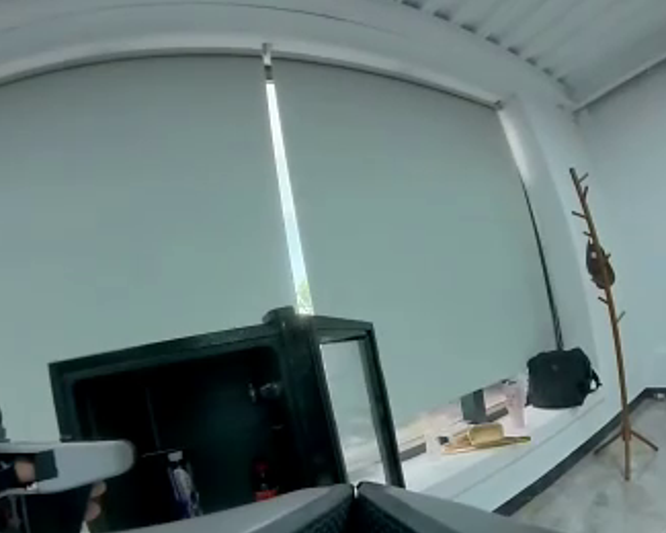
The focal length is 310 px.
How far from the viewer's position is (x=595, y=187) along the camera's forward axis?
6.998 feet

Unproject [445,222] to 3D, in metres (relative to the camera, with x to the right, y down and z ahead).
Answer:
(0.607, -0.253, 1.644)

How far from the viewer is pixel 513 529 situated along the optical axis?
0.058m

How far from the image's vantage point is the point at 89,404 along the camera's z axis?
0.389m

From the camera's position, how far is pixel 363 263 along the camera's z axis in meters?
1.391

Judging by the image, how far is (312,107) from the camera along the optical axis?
1554 millimetres

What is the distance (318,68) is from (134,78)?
936mm

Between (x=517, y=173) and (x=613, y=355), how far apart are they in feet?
4.897

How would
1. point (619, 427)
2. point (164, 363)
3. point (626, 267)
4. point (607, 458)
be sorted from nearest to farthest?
1. point (164, 363)
2. point (607, 458)
3. point (619, 427)
4. point (626, 267)

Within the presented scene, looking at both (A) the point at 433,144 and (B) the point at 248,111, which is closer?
(B) the point at 248,111

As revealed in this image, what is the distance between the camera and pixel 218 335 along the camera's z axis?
1.453ft

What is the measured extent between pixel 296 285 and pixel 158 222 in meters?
0.600

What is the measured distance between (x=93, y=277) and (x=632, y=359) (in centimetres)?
343.6

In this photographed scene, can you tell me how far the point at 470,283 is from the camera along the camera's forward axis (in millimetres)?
1587

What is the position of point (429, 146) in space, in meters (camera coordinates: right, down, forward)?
(0.551, -0.720, 1.772)

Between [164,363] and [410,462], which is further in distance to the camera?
[410,462]

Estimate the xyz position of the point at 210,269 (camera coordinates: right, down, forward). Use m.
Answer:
(-0.473, 0.002, 1.175)

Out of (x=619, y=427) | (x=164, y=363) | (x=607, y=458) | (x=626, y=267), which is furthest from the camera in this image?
(x=626, y=267)

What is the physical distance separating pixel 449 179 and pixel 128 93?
1.707 m

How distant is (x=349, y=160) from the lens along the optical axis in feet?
5.024

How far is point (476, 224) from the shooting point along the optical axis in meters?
1.733

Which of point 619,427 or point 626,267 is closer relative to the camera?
point 619,427

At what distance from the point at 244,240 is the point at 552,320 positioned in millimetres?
1963
